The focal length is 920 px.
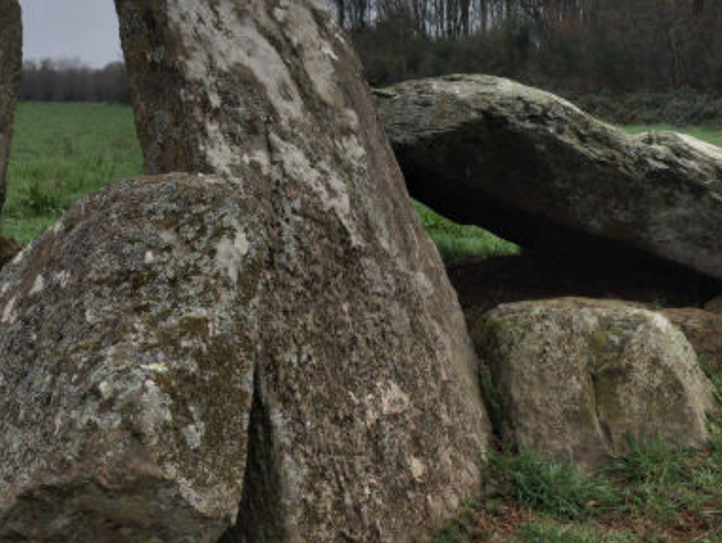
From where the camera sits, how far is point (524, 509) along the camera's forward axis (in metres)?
5.07

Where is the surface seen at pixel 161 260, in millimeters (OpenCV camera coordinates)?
(-787, -46, 3589)

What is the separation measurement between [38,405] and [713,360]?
5.35 meters

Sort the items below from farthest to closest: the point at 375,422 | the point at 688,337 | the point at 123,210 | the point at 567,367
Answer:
the point at 688,337
the point at 567,367
the point at 375,422
the point at 123,210

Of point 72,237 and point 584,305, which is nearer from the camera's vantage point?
point 72,237

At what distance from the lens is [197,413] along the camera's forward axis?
3.30 meters

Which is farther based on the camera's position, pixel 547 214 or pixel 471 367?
pixel 547 214

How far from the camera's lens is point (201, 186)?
3811mm

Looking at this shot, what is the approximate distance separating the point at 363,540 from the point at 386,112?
4.04 metres

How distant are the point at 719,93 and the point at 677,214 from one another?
27100 mm

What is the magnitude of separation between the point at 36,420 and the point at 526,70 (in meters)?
35.5

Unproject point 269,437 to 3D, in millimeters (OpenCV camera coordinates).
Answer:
(-397, 700, 3987)

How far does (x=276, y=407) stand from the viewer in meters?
4.04

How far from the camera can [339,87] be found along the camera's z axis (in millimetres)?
5587

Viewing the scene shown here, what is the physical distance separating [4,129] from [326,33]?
8.89ft

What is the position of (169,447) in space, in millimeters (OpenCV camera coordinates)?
(-659, 595, 3172)

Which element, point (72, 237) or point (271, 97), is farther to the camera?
point (271, 97)

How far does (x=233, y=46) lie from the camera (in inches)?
201

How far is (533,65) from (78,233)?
3496 centimetres

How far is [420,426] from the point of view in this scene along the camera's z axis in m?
4.76

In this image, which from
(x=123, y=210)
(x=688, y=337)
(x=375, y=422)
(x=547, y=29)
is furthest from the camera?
(x=547, y=29)

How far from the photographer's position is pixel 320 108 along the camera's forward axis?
5.30 m

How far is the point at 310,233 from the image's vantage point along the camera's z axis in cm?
467
